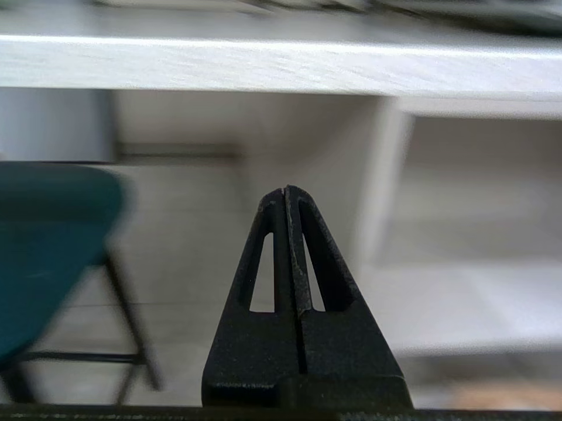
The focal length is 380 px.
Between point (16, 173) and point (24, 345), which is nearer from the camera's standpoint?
point (24, 345)

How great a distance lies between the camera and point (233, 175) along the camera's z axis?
6.542 feet

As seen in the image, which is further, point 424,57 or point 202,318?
point 202,318

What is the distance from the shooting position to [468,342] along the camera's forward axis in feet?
1.817

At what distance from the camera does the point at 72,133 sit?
195.4 cm

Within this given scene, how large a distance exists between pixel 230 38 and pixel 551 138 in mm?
777

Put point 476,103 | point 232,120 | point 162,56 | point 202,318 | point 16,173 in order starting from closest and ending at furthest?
1. point 162,56
2. point 476,103
3. point 16,173
4. point 202,318
5. point 232,120

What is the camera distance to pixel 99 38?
27.0 centimetres

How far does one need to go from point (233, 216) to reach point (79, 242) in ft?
3.938

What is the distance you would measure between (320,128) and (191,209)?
3.985ft

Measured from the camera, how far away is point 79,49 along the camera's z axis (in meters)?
0.269

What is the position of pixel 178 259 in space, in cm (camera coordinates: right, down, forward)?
(-38.5, 18.2, 137.8)

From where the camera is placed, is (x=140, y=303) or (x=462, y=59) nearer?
(x=462, y=59)

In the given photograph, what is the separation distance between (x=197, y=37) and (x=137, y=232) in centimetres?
133.4

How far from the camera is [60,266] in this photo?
1.385 feet

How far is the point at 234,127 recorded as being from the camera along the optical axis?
2171 mm

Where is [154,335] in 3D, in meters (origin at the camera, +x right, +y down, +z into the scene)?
(-0.369, 0.364, 1.070)

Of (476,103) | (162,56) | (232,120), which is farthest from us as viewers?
(232,120)

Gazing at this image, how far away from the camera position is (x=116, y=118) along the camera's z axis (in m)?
2.044

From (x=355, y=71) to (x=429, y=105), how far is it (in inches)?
3.33

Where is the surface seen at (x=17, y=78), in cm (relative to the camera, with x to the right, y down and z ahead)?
(-20.8, -10.4, 28.0)

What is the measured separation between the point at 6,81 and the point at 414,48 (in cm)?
32.9

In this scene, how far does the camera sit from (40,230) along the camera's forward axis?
444mm
